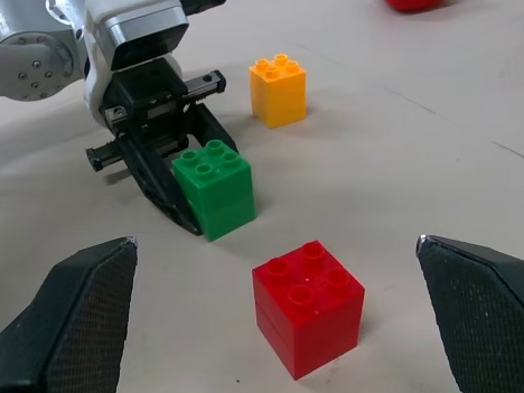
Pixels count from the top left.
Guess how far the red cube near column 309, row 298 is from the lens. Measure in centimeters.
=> around 15.7 centimeters
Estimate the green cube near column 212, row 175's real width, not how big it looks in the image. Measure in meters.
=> around 0.036 meters
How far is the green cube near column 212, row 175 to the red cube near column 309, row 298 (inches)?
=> around 3.6 inches
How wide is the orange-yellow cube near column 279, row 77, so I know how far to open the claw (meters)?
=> around 0.039 meters
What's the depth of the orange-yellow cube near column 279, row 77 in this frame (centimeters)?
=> around 30.4 centimeters
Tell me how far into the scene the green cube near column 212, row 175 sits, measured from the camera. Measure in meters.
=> around 0.225 meters
